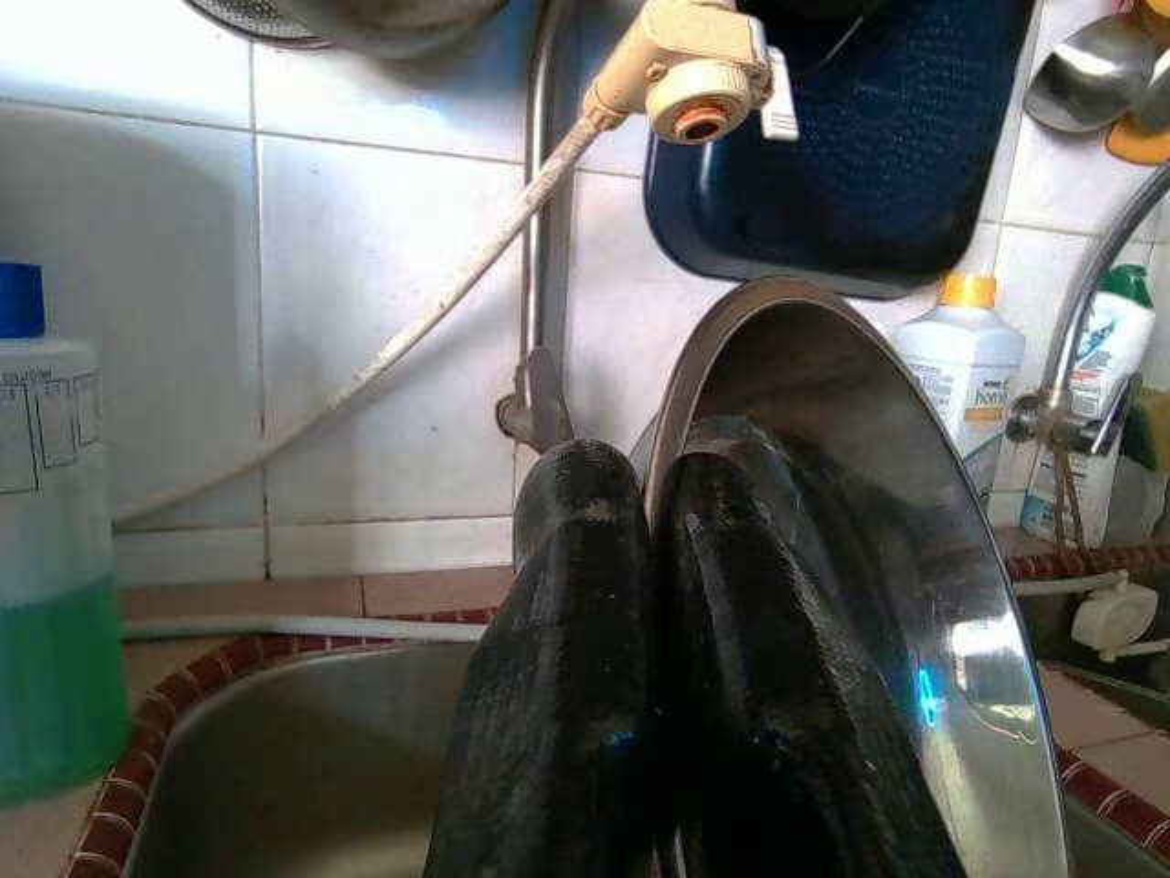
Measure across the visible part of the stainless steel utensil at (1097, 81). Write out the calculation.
Actual span ~ 7.8 cm
Endpoints: (1053, 52), (1134, 105)
Span in the image = sqrt((1134 - 1053)**2 + (105 - 52)**2) = 97 px
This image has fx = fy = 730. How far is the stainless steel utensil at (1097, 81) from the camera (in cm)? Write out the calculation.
Distance from the camera = focal length * actual span / span in the image = 730 * 7.8 / 97 = 58.7 cm
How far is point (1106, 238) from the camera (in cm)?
60.5
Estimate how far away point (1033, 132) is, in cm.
60.7
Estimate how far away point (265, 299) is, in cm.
43.2
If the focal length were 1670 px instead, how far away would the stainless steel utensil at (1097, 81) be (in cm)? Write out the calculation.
Distance from the camera = focal length * actual span / span in the image = 1670 * 7.8 / 97 = 134.3 cm
